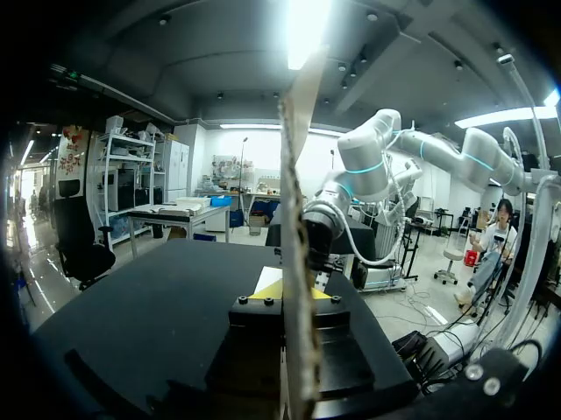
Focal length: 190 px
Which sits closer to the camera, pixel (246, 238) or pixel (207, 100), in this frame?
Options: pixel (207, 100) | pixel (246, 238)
pixel (246, 238)

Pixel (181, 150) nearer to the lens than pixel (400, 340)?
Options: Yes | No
No

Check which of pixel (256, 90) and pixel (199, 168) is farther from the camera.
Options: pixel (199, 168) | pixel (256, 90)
pixel (199, 168)

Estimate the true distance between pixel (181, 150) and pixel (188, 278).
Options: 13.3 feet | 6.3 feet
13.3 feet

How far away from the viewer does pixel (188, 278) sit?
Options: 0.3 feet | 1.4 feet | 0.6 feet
1.4 feet

